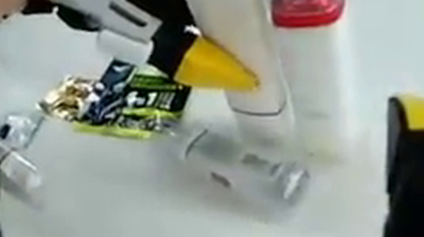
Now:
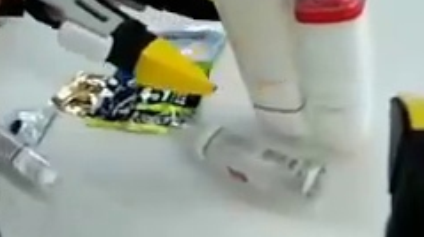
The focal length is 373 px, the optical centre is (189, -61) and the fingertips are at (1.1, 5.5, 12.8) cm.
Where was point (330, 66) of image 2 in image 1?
[310, 70]
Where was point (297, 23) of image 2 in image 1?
[274, 28]
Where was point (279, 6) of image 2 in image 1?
[254, 10]
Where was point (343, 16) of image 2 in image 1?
[321, 20]
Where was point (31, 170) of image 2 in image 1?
[17, 174]
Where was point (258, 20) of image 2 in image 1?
[233, 24]
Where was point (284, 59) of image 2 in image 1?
[262, 63]
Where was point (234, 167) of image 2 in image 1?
[216, 172]
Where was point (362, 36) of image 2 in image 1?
[342, 39]
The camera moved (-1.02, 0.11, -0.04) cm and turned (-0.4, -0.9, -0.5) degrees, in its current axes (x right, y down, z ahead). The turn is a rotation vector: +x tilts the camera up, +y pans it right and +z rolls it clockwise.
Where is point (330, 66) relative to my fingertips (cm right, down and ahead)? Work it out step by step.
In image 1: (310, 70)
Lens distortion: too large to triangulate
Depth by eye ≈ 18.3 cm
Right of the camera ≈ 7.6 cm
Down from the camera ≈ 6.9 cm
From the fingertips = (right, down, depth) − fingertips = (7.6, 6.9, 18.3) − (1.1, 5.5, 12.8) = (6.5, 1.4, 5.5) cm
Between the fingers? no
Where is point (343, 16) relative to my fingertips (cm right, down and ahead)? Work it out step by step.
In image 1: (321, 20)
Lens distortion: too large to triangulate
Depth by eye ≈ 16.9 cm
Right of the camera ≈ 7.5 cm
Down from the camera ≈ 3.8 cm
From the fingertips = (right, down, depth) − fingertips = (7.5, 3.8, 16.9) − (1.1, 5.5, 12.8) = (6.4, -1.7, 4.1) cm
Between the fingers? no
